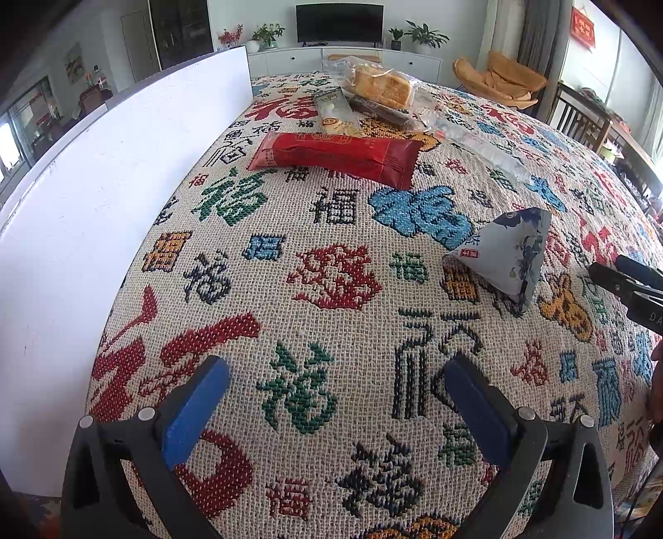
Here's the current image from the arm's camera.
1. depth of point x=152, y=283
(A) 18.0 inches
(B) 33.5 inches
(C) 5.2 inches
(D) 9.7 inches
C
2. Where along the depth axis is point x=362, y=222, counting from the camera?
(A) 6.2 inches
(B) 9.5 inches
A
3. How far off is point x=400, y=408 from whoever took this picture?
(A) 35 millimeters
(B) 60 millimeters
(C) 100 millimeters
C
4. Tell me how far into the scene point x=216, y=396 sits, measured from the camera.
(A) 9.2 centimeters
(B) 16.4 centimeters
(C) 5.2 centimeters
A
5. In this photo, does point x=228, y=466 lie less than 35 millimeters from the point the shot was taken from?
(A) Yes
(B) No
B
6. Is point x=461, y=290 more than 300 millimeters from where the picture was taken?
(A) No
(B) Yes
A
